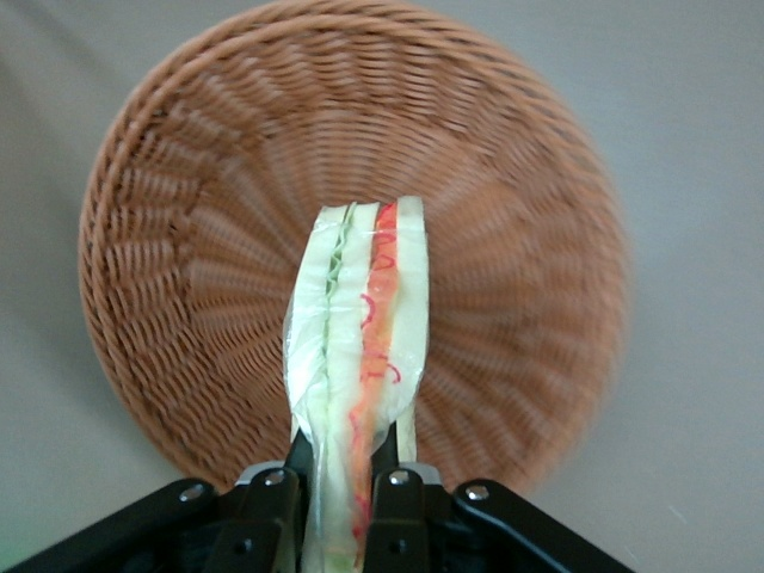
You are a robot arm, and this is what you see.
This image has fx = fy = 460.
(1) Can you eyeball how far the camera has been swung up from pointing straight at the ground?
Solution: 16°
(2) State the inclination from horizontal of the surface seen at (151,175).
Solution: 61°
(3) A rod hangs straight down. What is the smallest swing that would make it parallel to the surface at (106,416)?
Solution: 90°
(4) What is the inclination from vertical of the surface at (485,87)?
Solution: 33°
